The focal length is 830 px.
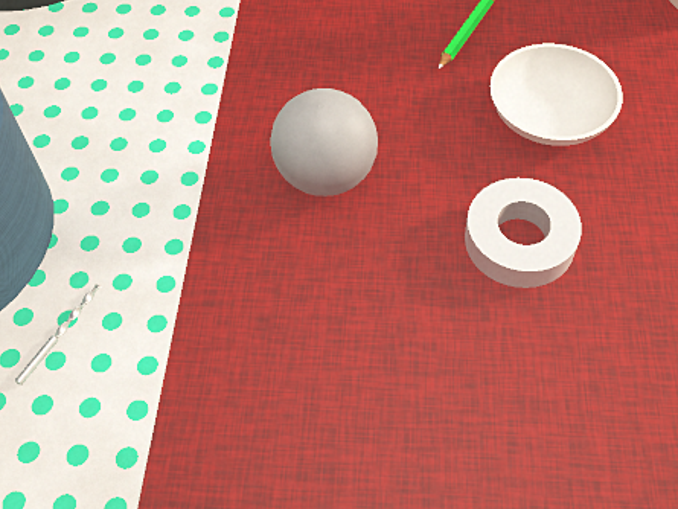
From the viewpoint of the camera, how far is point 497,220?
19.54 inches

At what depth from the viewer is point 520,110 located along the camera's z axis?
562mm

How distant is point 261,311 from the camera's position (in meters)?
0.491

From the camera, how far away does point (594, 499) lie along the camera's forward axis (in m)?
0.426

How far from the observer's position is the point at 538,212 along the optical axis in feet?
1.658

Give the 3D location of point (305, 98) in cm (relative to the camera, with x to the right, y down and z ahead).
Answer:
(-2.0, -9.4, 49.4)

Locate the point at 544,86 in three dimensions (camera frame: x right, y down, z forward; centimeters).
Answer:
(14.4, -11.8, 57.3)

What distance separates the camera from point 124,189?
1.784 ft

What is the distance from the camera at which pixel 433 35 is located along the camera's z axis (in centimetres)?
60.9

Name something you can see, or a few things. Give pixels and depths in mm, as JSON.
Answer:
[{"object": "bowl", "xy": [555, 93], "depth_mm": 569}, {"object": "ball", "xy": [323, 142], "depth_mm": 482}]

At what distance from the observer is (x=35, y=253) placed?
19.95 inches
